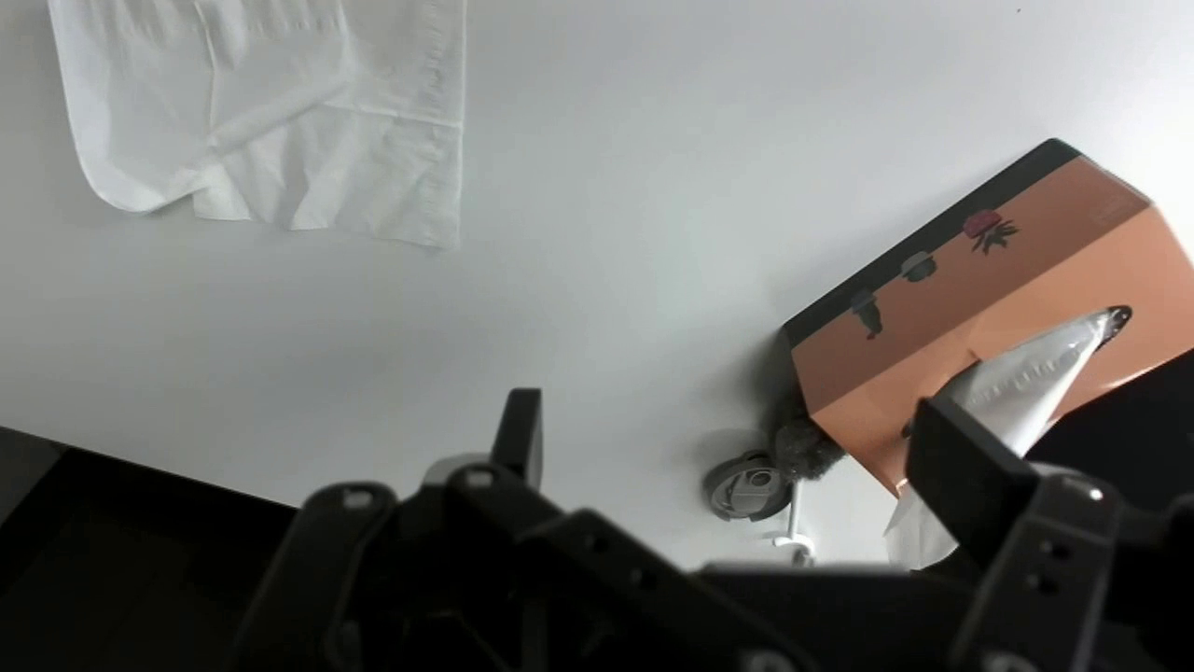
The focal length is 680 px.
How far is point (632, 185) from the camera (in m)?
0.533
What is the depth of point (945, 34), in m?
0.457
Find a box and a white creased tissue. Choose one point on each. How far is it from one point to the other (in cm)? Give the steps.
Box: at (1050, 248), depth ≈ 42.6 cm
White creased tissue: at (271, 108), depth ≈ 50.8 cm
Difference in the image plane ≈ 53.6 cm
Depth difference = 50.8 − 42.6 = 8.2 cm
Total distance = √(difference in the image plane² + depth difference²) = √(53.6² + 8.2²) = 54.2 cm
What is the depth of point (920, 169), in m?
0.510
